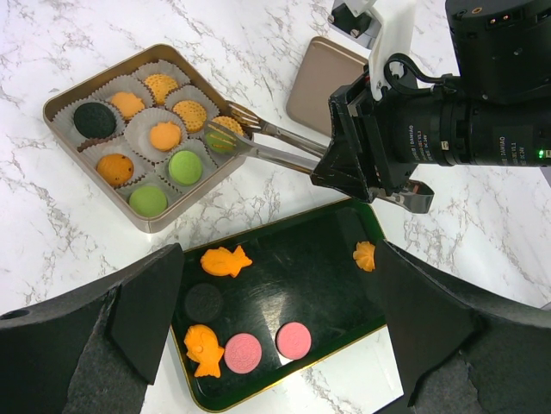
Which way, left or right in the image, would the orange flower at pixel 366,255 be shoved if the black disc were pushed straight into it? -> right
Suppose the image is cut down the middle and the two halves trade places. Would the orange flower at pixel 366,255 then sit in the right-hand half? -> no
